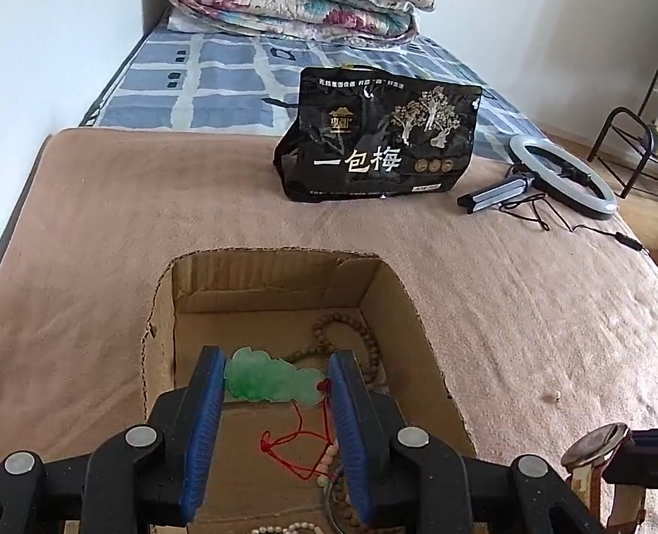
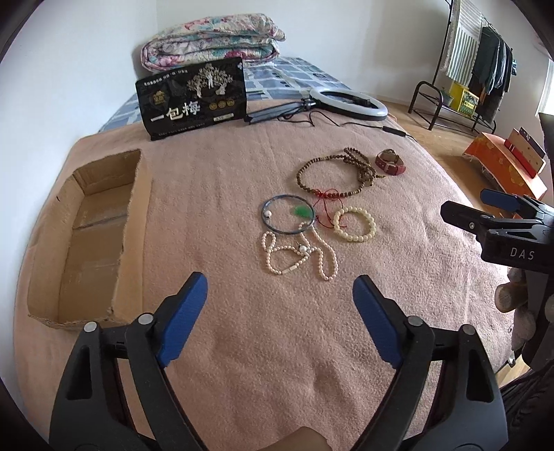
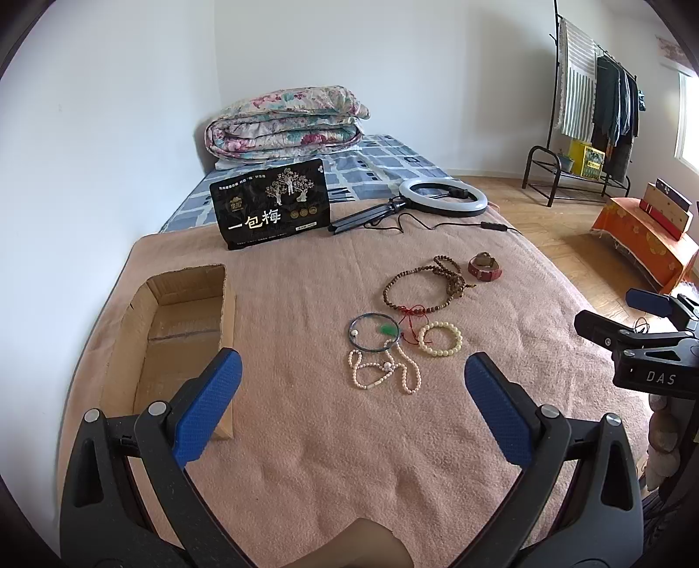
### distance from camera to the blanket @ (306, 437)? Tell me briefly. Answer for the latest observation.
Estimated at 252mm.

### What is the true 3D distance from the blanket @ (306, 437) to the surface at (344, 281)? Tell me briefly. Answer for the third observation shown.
Just about 261mm.

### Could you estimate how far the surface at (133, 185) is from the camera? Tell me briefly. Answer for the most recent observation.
536mm, roughly.

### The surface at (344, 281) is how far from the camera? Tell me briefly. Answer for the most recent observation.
The surface at (344, 281) sits about 450mm away.

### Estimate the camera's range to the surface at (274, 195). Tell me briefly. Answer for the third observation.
Somewhere near 515mm.

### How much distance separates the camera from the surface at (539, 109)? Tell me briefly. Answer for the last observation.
About 1503mm.

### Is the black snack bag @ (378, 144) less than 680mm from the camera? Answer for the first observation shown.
yes

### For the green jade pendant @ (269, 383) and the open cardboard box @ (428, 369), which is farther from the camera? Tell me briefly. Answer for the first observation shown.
It would be the open cardboard box.

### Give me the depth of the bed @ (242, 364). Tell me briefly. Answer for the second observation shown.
About 169mm.

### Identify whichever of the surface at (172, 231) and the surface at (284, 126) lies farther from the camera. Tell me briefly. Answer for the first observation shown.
That would be the surface at (284, 126).

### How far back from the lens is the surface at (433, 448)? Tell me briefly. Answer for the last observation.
The depth is 236mm.

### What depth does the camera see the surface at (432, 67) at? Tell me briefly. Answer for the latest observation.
Looks like 1310mm.

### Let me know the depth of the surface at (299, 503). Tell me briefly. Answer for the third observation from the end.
It's 224mm away.

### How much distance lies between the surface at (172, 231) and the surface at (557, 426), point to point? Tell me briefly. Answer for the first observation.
approx 407mm

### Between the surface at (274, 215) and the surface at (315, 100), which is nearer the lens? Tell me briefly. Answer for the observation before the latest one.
The surface at (274, 215), by the look of it.

